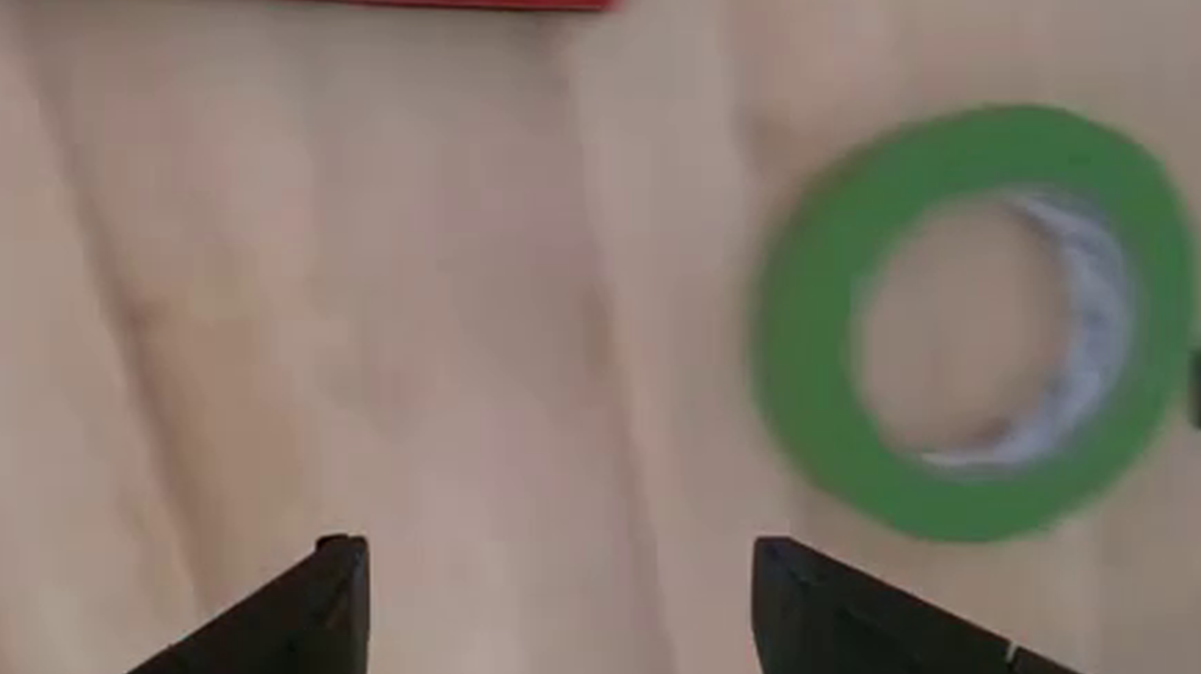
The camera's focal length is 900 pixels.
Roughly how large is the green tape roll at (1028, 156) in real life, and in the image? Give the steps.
Physical span ≈ 12.4 cm
Edge pixels: (755, 324), (1194, 324)
Span in the image = 1194 - 755 = 439 px
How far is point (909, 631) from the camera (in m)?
0.08
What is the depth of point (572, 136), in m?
0.25
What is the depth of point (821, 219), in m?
0.24
